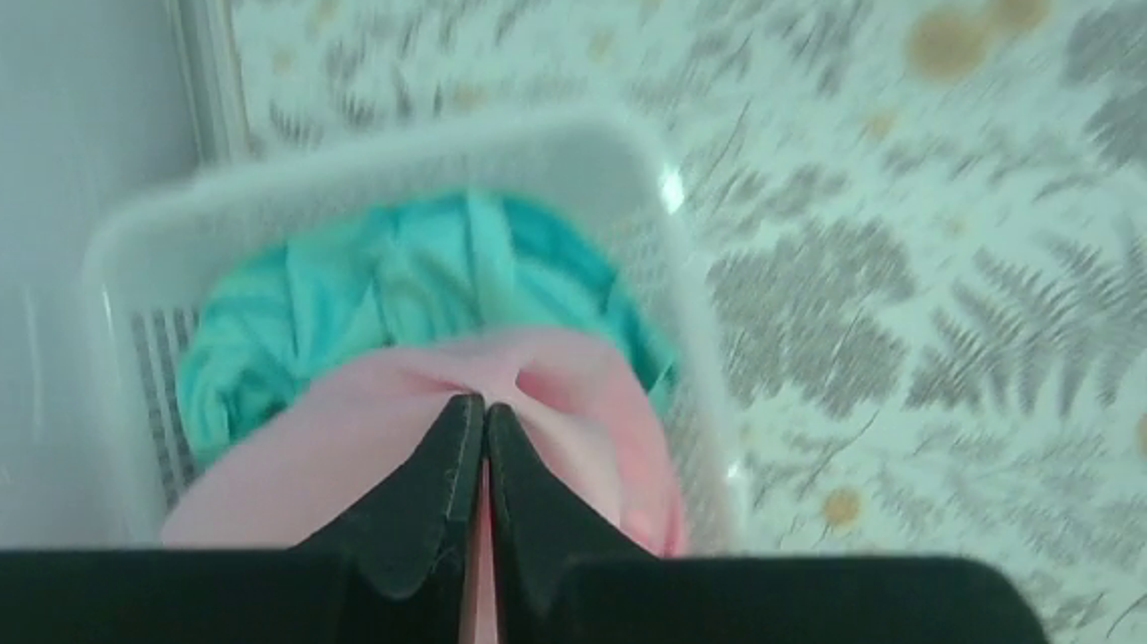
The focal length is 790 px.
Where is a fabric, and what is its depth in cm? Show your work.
Position in the image: (447, 266)
Endpoints: (191, 345), (624, 293)
Span in the image = √((624 - 191)² + (345 - 293)²) = 436 px
True span ≈ 20.7 cm
Distance from the camera = focal length × true span / span in the image = 790 × 20.7 / 436 = 37.5 cm
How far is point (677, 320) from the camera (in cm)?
33.2
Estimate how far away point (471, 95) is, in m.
0.43
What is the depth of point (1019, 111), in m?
0.41
